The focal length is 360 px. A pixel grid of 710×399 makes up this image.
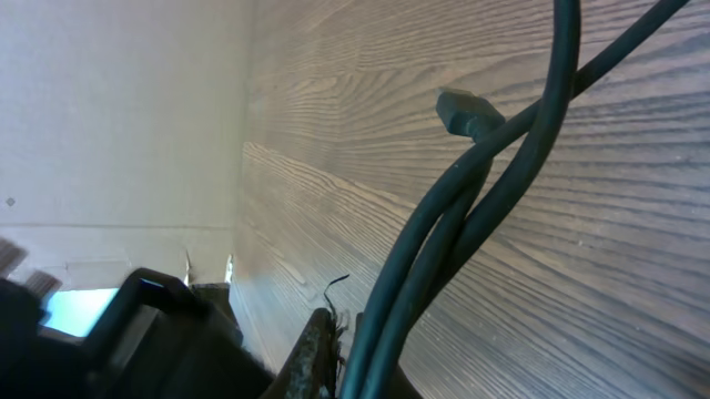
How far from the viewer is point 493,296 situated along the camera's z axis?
24.5 centimetres

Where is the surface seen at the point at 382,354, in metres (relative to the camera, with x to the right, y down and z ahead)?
(0.006, 0.029, 0.066)

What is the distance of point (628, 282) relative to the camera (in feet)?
0.581

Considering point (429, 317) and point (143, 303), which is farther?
point (429, 317)

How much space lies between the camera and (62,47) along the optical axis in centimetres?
68.5

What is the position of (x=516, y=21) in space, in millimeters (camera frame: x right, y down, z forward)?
(109, -117, 238)

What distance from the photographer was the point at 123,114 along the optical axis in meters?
0.755

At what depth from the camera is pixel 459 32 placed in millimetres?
281

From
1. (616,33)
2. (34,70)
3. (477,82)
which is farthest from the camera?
(34,70)

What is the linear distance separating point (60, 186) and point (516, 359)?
2.845ft

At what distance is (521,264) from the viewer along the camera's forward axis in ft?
0.745

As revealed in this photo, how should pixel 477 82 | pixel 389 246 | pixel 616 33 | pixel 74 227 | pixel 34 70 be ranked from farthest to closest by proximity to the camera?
pixel 74 227, pixel 34 70, pixel 389 246, pixel 477 82, pixel 616 33

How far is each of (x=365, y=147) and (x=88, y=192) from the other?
26.52 inches

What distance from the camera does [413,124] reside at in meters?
0.326

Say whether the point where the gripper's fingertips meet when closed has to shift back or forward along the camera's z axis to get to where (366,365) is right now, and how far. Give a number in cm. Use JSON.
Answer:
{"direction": "back", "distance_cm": 2.8}

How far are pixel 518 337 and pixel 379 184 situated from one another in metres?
0.190

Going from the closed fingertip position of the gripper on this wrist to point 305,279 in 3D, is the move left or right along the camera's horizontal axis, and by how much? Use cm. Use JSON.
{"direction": "left", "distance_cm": 6.7}

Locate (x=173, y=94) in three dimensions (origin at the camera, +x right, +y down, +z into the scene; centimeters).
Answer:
(-39.5, -22.8, 79.3)

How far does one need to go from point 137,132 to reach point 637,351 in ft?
2.878

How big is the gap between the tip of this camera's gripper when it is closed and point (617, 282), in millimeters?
160

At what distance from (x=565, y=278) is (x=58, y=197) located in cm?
89.3

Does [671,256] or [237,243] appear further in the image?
[237,243]

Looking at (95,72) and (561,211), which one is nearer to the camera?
(561,211)

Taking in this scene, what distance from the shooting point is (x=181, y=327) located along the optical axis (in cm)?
10.2

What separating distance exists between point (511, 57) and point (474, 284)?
159 millimetres

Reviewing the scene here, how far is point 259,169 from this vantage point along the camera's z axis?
2.499 ft

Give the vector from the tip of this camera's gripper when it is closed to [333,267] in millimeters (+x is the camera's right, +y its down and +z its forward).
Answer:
(-23, 52, 352)
